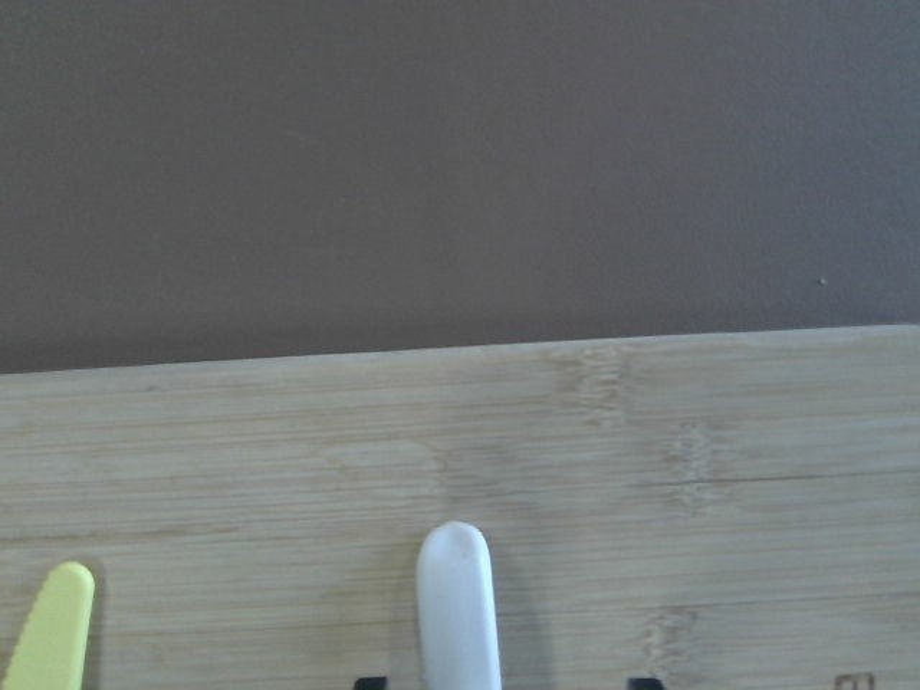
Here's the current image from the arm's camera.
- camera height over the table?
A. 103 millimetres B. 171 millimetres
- B
